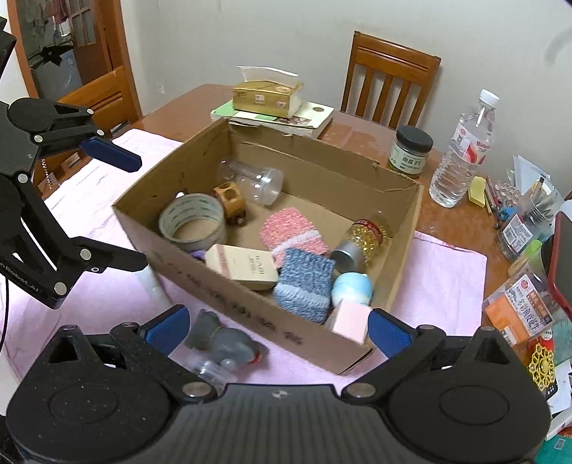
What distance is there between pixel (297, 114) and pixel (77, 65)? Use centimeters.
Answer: 271.3 cm
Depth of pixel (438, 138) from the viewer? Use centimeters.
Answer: 111.7 cm
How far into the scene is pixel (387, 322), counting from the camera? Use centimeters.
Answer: 11.4 cm
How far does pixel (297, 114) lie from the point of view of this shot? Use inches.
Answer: 22.1 in
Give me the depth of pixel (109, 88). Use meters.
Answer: 0.550 m
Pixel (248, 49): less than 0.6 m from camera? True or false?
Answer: false
